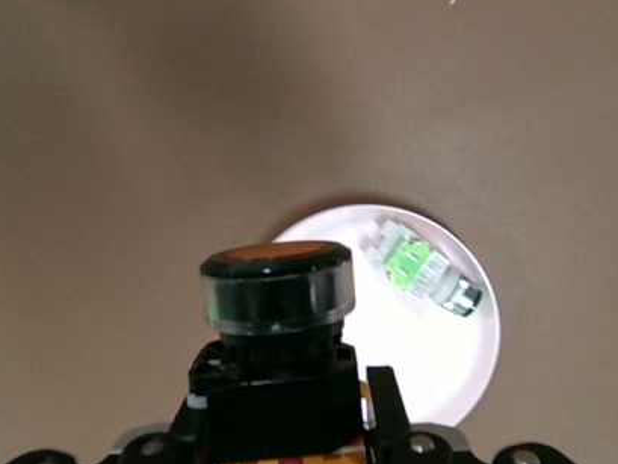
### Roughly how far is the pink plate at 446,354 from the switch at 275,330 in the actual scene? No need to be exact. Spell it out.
thirty-three centimetres

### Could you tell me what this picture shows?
A gripper holds an orange-topped push-button switch near a pale pinkish plate that has another switch with a green label on it, all over a plain brown surface.

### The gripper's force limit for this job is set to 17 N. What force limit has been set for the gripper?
The gripper's force limit is set to 17 N.

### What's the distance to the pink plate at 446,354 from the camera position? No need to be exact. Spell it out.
forty-three centimetres

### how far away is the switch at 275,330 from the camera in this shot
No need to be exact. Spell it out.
thirteen centimetres

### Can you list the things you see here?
Orange-topped button switch, plate, switch with green label, gripper

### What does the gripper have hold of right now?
A black push-button switch with an orange top

